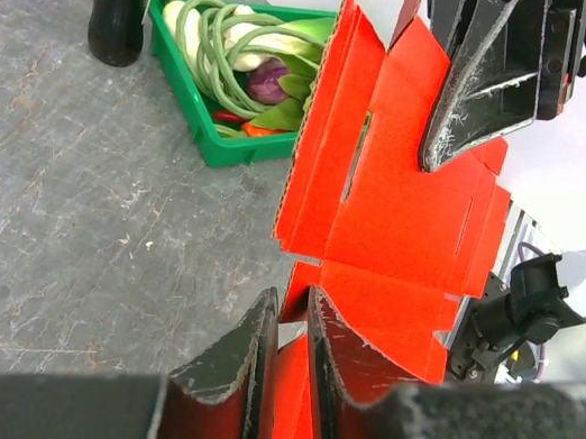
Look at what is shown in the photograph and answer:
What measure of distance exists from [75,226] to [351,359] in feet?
1.390

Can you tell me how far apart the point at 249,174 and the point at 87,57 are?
0.246 m

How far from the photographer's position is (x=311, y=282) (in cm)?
16.1

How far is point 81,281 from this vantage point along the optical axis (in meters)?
0.417

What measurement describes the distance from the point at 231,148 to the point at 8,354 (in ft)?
0.958

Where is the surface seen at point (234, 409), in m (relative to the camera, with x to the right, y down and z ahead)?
(-0.008, 0.024, 0.055)

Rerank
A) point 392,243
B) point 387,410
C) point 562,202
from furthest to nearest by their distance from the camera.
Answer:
point 562,202, point 392,243, point 387,410

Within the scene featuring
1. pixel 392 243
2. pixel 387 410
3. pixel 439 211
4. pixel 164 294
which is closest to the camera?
pixel 387 410

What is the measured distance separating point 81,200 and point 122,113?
13.3 cm

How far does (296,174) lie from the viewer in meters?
0.144

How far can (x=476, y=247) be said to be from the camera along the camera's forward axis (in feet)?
0.863

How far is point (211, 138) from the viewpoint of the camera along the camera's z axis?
0.496 metres

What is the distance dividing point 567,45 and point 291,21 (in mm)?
551

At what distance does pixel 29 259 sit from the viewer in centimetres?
40.6

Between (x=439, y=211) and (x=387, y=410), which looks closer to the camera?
(x=387, y=410)

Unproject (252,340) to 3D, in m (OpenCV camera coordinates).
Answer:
(-0.009, 0.027, 0.096)

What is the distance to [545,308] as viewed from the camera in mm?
493

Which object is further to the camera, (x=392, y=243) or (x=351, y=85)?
(x=392, y=243)

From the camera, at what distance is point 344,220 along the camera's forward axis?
166 millimetres

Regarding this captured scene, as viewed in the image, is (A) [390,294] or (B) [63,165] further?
(B) [63,165]

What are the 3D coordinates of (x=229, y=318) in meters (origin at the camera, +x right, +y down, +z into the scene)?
(-0.067, 0.105, 0.462)

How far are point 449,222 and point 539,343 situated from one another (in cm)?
38.8

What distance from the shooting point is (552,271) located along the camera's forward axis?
19.55 inches
